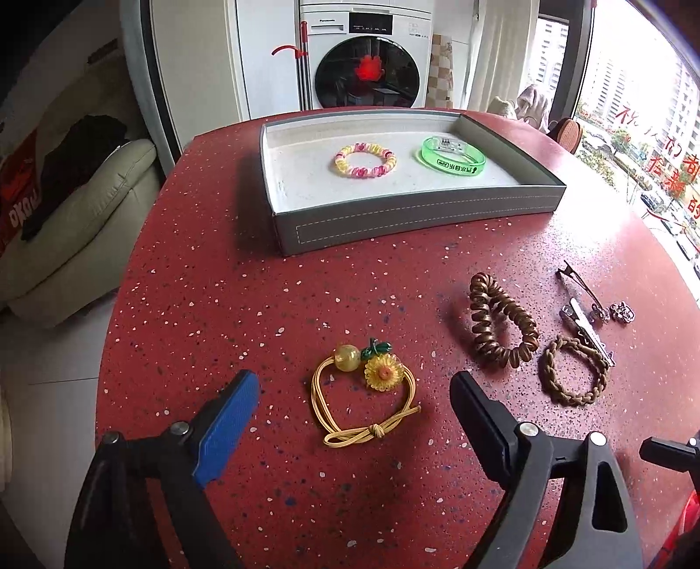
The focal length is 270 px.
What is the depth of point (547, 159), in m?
0.33
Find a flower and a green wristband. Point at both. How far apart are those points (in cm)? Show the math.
Flower: pixel (383, 370), depth ≈ 12.7 cm
Green wristband: pixel (470, 163), depth ≈ 26.2 cm
Gap across the image ≈ 22.6 cm
Depth gap = 26.2 − 12.7 = 13.5 cm
Straight-line distance = √(gap across the image² + depth gap²) = √(22.6² + 13.5²) = 26.3 cm
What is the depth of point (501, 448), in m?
0.06
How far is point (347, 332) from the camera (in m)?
0.15
